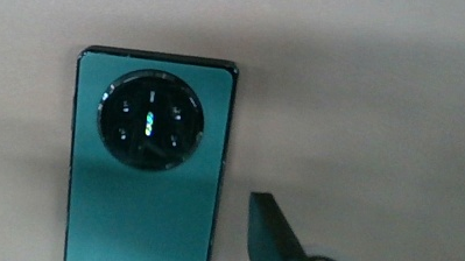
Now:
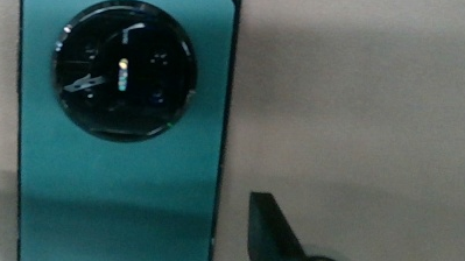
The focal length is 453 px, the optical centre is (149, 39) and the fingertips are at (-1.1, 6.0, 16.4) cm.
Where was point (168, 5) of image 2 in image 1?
[184, 75]
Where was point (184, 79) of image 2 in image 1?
[194, 128]
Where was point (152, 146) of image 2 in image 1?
[169, 175]
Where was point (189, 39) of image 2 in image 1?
[198, 98]
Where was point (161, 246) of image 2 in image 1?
[172, 248]
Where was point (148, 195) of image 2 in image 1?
[164, 210]
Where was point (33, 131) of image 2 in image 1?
[82, 159]
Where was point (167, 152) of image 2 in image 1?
[180, 179]
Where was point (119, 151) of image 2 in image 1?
[144, 178]
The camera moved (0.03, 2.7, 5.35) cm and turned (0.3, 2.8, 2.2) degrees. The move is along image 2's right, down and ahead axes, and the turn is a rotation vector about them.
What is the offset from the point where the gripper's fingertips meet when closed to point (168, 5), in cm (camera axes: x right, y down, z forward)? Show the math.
Match in image 1: (184, 75)
Lens distortion: small
With the camera's turn undone = (184, 75) rotated by (-0.3, -2.8, -2.2) degrees = (163, 76)
Shift in y = 76 - 5 = 71 px
Pixels from centre = 76 - 39 = 37 px
Depth = (focal length * move down - pixels from centre * move ahead) / shift = (453 * 2.7 - 37 * 5.35) / 71 = (1223.1 - 197.95) / 71 = 1025.15 / 71 = 14.4 cm
Right of the camera = (x - centre x) * depth / focal length = (168 - 149) * 14.4 / 453 = 0.6 cm
Down from the camera = (y - centre y) * depth / focal length = (5 - 39) * 14.4 / 453 = -1.1 cm
Offset = (right, down, depth) - fingertips = (0.6, -1.1, 14.4) - (-1.1, 6.0, 16.4) = (1.7, -7.1, -2.0) cm
Is that point where the fingertips would close? no
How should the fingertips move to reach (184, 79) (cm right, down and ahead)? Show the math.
Match in image 1: (194, 128)
Lens distortion: small
With the camera's turn undone = (194, 128) rotated by (-0.3, -2.8, -2.2) degrees = (175, 129)
Shift in y = 129 - 79 = 50 px
Pixels from centre = 129 - 39 = 90 px
Depth = (focal length * move down - pixels from centre * move ahead) / shift = (453 * 2.7 - 90 * 5.35) / 50 = (1223.1 - 481.5) / 50 = 741.6 / 50 = 14.8 cm
Right of the camera = (x - centre x) * depth / focal length = (184 - 149) * 14.8 / 453 = 1.1 cm
Down from the camera = (y - centre y) * depth / focal length = (79 - 39) * 14.8 / 453 = 1.3 cm
Offset = (right, down, depth) - fingertips = (1.1, 1.3, 14.8) - (-1.1, 6.0, 16.4) = (2.2, -4.7, -1.6) cm
Is that point where the fingertips would close? no
